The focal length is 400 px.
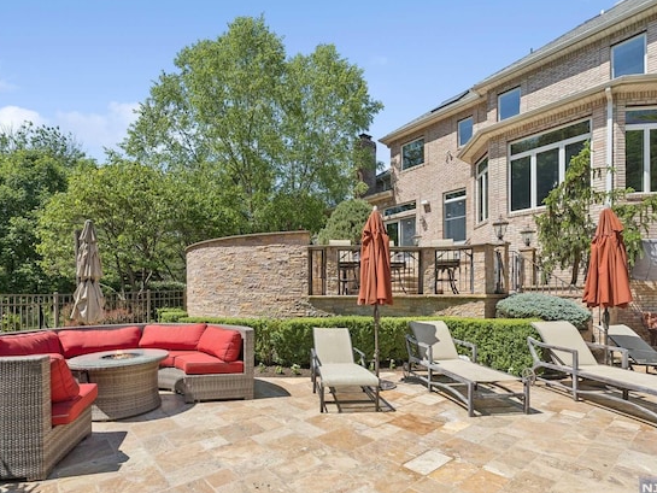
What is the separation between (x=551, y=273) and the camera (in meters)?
10.1

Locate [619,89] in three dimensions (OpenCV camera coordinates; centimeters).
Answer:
(730, -395, 1035)

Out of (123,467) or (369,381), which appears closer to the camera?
(123,467)

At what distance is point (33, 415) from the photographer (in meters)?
3.51

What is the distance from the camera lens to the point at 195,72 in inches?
667

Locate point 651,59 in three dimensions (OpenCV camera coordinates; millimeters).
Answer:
(9028, -5244, 11556)

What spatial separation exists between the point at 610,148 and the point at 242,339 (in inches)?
409

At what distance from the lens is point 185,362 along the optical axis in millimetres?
6120

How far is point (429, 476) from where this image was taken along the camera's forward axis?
3757 mm

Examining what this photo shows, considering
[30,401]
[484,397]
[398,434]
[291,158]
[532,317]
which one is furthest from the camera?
[291,158]

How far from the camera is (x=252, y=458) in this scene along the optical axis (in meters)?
4.05

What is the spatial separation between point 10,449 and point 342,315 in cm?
642

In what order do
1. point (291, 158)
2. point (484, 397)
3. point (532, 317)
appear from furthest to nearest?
point (291, 158) > point (532, 317) > point (484, 397)

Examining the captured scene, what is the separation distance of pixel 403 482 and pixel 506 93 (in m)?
14.8

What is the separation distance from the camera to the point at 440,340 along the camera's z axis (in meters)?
7.25

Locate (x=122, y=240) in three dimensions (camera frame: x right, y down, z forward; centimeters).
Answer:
(-727, -22, 1366)

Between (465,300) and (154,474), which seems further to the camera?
(465,300)

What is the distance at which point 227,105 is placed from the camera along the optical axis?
17.2 meters

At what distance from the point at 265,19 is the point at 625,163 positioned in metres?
14.8

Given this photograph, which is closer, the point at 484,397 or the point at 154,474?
the point at 154,474

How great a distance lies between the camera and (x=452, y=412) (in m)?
5.63

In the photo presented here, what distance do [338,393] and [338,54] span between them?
17.2 m

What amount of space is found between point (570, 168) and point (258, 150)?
12.0 metres
